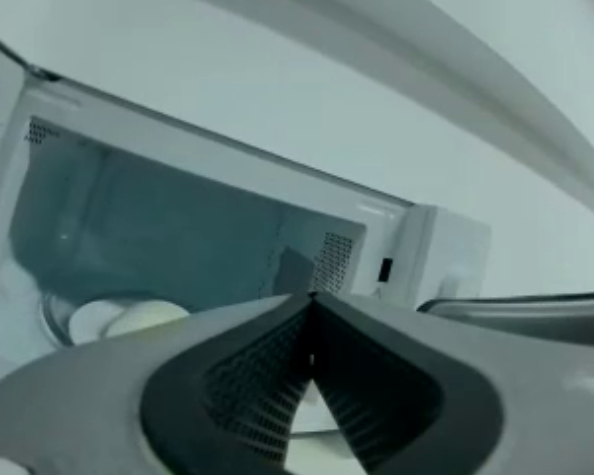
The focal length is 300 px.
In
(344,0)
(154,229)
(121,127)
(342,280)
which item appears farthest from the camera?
(344,0)

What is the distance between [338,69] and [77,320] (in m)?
0.63

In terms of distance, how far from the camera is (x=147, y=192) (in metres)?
0.43

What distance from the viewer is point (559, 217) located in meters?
1.03

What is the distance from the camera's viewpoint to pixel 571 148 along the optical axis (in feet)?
3.02

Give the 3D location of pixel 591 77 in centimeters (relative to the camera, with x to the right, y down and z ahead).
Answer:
(131.2, -61.0, 82.8)

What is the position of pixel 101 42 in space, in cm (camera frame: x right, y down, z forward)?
(-37.4, -33.2, 41.7)

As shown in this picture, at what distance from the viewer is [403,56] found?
639 millimetres

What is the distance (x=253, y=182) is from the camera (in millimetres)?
223

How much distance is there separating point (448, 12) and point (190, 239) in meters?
0.71

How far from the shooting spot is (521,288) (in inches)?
37.71

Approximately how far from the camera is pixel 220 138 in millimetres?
207

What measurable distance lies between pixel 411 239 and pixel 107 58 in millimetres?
579

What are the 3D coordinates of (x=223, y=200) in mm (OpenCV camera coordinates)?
(-117, -57, 471)

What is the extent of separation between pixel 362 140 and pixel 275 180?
0.47m

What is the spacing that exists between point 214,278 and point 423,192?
539mm

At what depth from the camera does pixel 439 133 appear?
712mm

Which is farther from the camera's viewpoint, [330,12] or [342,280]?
[330,12]

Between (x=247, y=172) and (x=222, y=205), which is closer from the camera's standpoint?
(x=247, y=172)

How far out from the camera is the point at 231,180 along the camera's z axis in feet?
0.71

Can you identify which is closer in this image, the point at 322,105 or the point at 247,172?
the point at 247,172

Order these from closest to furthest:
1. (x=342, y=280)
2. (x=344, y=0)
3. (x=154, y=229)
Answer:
(x=342, y=280) < (x=154, y=229) < (x=344, y=0)

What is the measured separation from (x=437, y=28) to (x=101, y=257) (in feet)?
2.71
